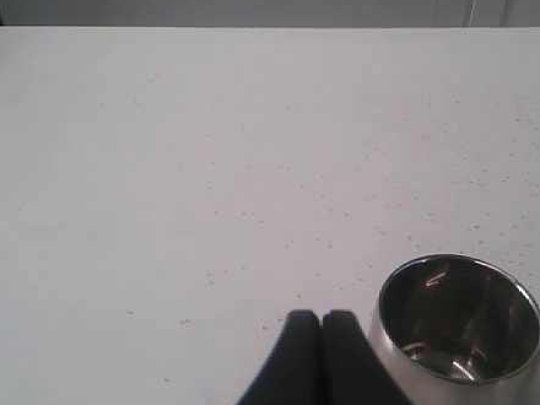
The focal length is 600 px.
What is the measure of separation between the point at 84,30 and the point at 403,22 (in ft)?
1.788

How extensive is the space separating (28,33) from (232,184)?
1.139 ft

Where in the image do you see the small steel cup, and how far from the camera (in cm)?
(462,338), 28.5 cm

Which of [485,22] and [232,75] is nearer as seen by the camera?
[232,75]

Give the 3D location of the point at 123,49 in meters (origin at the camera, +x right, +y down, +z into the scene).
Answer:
(-0.145, -0.152, 0.612)

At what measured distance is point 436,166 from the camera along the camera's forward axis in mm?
443

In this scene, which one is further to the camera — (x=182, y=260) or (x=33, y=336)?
(x=182, y=260)

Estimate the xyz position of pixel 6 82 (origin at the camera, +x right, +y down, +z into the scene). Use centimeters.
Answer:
(-23.3, -10.7, 55.9)

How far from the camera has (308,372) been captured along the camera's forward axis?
9.1 centimetres

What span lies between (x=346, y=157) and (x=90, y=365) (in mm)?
234

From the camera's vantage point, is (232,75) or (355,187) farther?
(232,75)

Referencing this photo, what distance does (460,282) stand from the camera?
27.3cm

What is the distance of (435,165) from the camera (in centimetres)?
44.4

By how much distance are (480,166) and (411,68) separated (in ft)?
0.553

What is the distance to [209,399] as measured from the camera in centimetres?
29.6

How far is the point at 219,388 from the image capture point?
0.984 ft

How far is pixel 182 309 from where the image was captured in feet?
1.116

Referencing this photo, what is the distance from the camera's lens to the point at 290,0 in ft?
3.146
